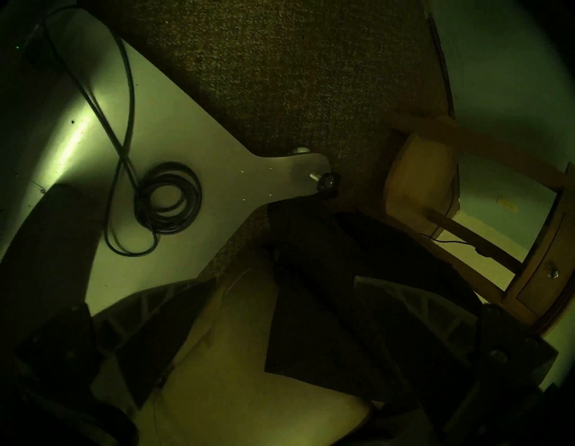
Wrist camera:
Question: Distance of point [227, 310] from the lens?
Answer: Roughly 44.3 centimetres from the viewpoint.

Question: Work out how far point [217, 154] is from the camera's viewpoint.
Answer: 37.1 centimetres, roughly.

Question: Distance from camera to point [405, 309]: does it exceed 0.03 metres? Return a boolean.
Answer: True

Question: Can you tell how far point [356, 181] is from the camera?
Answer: Roughly 70.0 centimetres.

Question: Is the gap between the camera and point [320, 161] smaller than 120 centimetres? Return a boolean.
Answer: True

